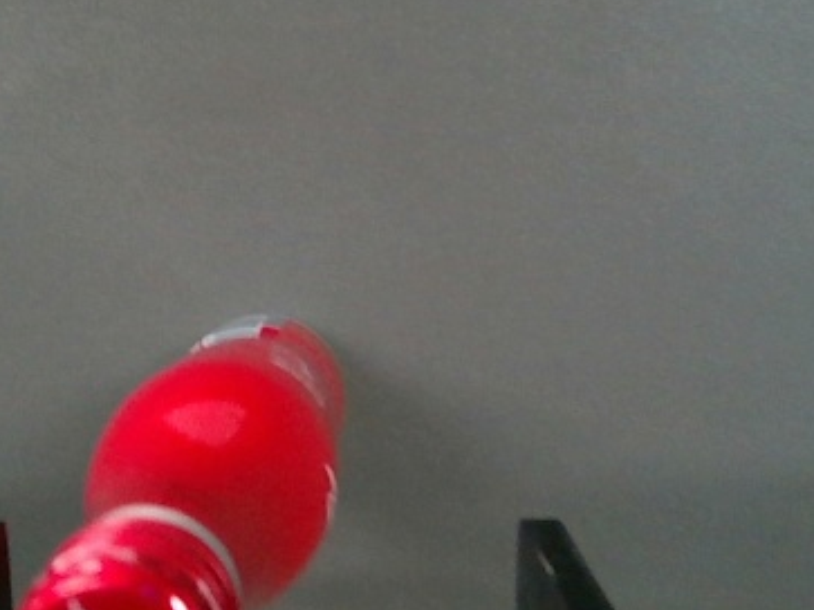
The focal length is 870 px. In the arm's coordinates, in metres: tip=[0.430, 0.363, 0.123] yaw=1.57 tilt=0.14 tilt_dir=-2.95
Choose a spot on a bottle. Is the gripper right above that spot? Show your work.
Bottle: at (211, 494)
Going straight down, the gripper lands at: (254, 535)
Gap right in the picture ≈ -0.006 m
Gap up in the picture ≈ 0.011 m
Picture right, in the arm's axes = (cos(yaw), sin(yaw)) = (cos(1.57), sin(1.57)) = (0.001, 1.000)
Picture up, in the arm's axes = (-sin(yaw), cos(yaw)) = (-1.000, 0.001)
Move = gap right × picture right + gap up × picture up = -0.006 × (0.001, 1.000) + 0.011 × (-1.000, 0.001) = (-0.011, -0.006) m
Target = tip + move = (0.430, 0.363) + (-0.011, -0.006) = (0.419, 0.357) m
Length of the move = √((-0.011)² + (-0.006)²) = 0.013 m
Lined up (within 0.02 m)? 0.013 < 0.02, so yes
